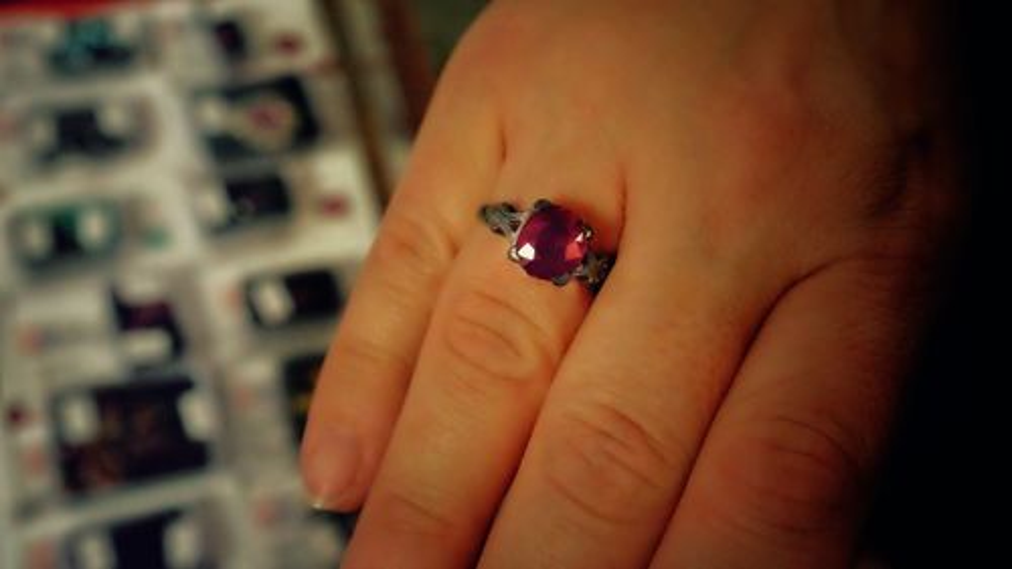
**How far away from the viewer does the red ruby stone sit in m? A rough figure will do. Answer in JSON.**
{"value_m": 0.21}

